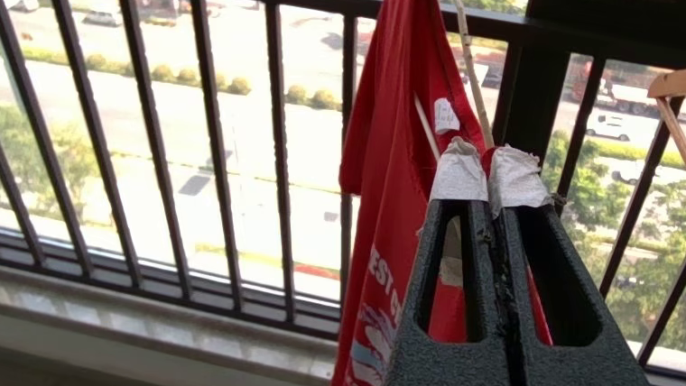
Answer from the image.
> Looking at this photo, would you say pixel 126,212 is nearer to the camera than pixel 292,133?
no
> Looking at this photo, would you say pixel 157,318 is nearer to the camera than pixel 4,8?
no
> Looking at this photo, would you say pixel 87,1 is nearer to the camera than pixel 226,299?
yes
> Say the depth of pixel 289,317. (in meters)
Looks like 1.40 metres.
